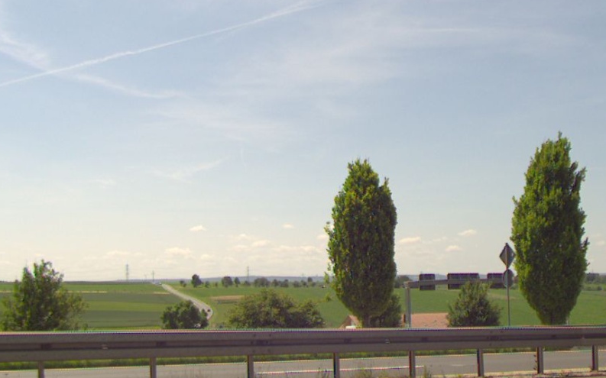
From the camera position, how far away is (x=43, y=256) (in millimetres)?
40930

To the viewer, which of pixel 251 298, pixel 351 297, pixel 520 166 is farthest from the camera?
pixel 251 298

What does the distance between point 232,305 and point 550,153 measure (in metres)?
22.0

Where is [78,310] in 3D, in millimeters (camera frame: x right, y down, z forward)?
(-12383, 6422, 41197)

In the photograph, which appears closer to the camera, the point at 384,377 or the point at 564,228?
the point at 384,377

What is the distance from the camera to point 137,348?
874 centimetres

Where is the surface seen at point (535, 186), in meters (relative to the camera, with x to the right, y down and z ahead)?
(10.87, -0.09, 35.36)

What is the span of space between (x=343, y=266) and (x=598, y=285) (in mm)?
19663

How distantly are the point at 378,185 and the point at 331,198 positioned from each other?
78.4 inches

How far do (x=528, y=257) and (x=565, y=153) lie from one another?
488 centimetres

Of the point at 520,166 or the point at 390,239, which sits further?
the point at 520,166

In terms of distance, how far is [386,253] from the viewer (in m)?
30.4

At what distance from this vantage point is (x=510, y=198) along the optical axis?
118 ft

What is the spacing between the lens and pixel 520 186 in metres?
36.6

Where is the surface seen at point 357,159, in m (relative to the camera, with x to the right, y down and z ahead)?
(2.24, -1.14, 31.58)

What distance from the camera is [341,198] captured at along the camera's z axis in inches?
1220

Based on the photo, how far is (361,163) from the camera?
3120 cm

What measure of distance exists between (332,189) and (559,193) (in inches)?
444

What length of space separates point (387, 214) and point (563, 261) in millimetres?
9412

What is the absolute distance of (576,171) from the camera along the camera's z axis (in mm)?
35541

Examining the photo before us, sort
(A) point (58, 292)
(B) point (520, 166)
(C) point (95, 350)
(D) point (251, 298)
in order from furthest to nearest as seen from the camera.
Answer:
(D) point (251, 298) → (A) point (58, 292) → (B) point (520, 166) → (C) point (95, 350)

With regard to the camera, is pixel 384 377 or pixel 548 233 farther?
pixel 548 233

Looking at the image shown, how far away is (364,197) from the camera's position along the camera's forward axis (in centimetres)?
3033
